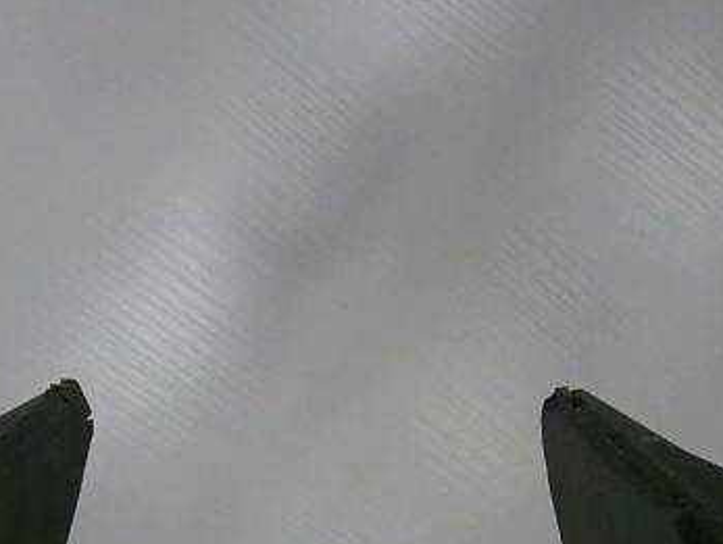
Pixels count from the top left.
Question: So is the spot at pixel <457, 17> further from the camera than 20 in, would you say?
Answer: no

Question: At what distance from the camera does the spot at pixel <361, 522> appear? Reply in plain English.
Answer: The camera sees the spot at pixel <361, 522> at a depth of 12.9 in.

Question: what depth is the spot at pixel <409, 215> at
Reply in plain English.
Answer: The spot at pixel <409, 215> appears at a camera distance of 12.4 in.

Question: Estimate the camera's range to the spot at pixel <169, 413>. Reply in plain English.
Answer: In this image, the depth of the spot at pixel <169, 413> is roughly 12.6 in.

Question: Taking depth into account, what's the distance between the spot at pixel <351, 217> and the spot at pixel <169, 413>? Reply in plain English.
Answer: The distance of the spot at pixel <351, 217> from the spot at pixel <169, 413> is about 4.1 in.

